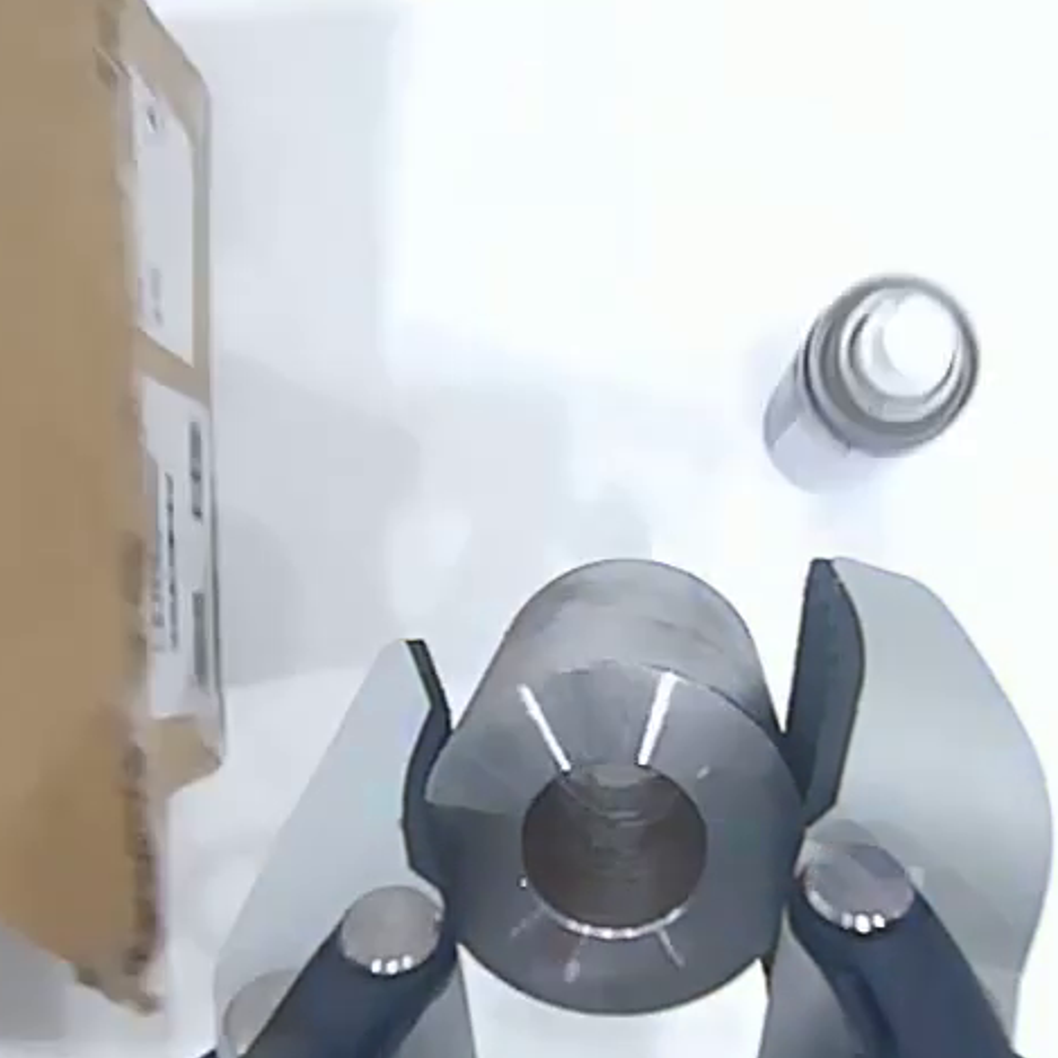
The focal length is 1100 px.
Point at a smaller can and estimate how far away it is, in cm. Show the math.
Position in the image: (876, 375)
Edges: (810, 327), (926, 444)
Size in pixels = sqrt((926 - 810)^2 + (444 - 327)^2) = 165 px
Physical size ≈ 4.2 cm
Depth = focal length * physical size / size in pixels = 1100 * 4.2 / 165 = 28.0 cm
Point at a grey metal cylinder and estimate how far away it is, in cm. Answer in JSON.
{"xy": [612, 856], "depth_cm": 10.9}
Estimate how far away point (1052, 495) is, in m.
0.375
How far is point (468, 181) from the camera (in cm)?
36.9
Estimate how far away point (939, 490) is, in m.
0.375
